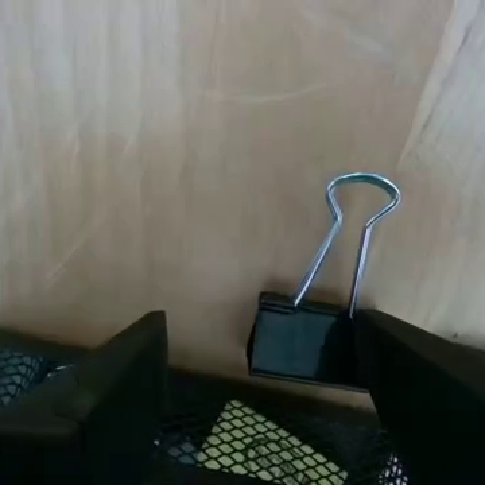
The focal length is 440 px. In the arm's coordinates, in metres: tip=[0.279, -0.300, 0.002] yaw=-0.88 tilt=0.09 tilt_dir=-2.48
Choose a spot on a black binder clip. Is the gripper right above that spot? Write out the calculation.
Black binder clip: pixel (302, 344)
Where the gripper would land: (260, 322)
Gap right in the image: about 0.010 m
Gap up in the image: about -0.004 m
Image right, in the arm's axes = (cos(yaw), sin(yaw)) = (cos(-0.88), sin(-0.88)) = (0.637, -0.771)
Image up, in the arm's axes = (-sin(yaw), cos(yaw)) = (0.771, 0.637)
Move = gap right * image right + gap up * image up = 0.010 * (0.637, -0.771) + (-0.004) * (0.771, 0.637) = (0.003, -0.010) m
New position = tip + move = (0.279, -0.300) + (0.003, -0.010) = (0.282, -0.310) m
Length of the move = sqrt(0.003^2 + (-0.010)^2) = 0.010 m
Lined up (within 0.02 m)? 0.010 < 0.02, so yes
